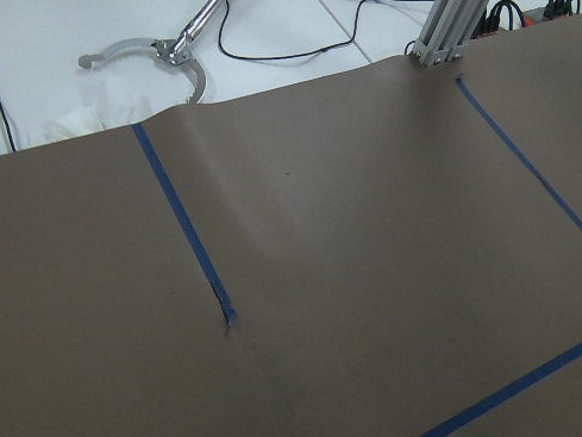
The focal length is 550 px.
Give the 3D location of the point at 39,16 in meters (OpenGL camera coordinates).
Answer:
(-0.358, 0.288, -0.796)

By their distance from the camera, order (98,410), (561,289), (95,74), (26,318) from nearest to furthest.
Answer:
(98,410) < (26,318) < (561,289) < (95,74)

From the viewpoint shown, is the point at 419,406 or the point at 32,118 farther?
the point at 32,118

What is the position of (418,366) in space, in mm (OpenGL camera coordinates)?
(112, -130, -483)

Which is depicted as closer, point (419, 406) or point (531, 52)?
point (419, 406)

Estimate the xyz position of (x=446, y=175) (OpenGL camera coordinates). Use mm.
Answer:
(173, 48, -619)

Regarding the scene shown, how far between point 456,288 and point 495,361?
7.6 centimetres

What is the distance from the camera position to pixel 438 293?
20.85 inches

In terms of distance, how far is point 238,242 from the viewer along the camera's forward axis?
521mm

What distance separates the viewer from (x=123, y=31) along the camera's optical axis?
809mm

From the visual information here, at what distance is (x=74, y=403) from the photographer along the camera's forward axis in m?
0.413

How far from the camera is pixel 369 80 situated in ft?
2.248

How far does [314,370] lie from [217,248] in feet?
0.468

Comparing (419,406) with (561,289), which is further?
(561,289)

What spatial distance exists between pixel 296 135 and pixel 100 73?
0.316m

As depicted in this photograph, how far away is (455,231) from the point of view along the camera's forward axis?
1.890ft

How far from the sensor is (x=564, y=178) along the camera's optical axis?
2.143ft

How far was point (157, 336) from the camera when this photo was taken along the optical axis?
455 mm

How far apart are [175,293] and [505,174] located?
1.304 ft

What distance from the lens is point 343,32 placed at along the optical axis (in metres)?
0.903

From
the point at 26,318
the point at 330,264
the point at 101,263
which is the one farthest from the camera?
the point at 330,264

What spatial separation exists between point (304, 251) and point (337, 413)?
15.3cm

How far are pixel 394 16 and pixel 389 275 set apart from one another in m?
0.585
